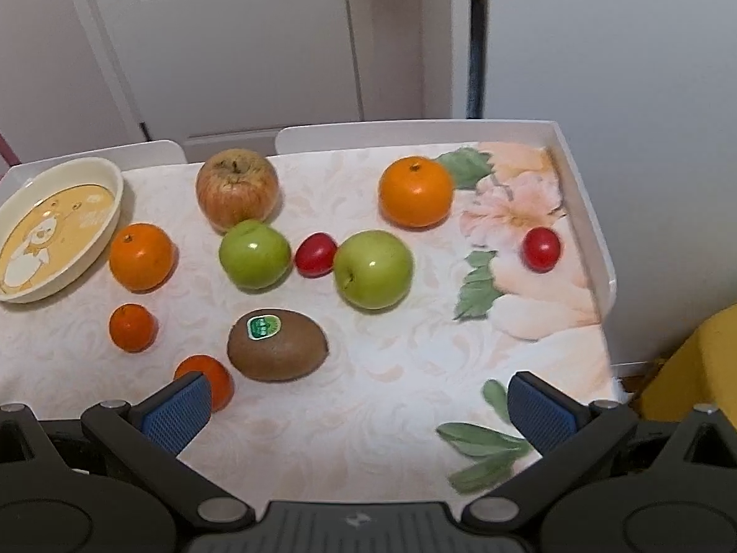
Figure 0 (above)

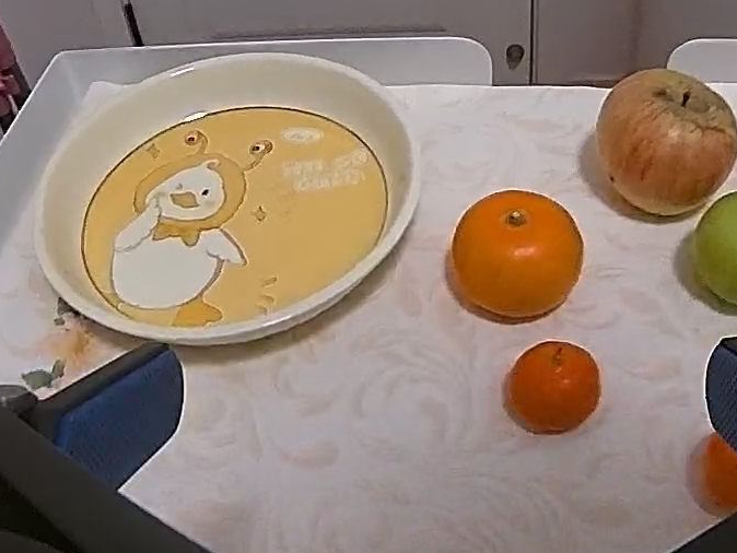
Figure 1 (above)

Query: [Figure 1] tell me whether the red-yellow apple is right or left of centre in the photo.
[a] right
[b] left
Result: [a]
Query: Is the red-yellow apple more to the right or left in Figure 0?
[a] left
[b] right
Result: [a]
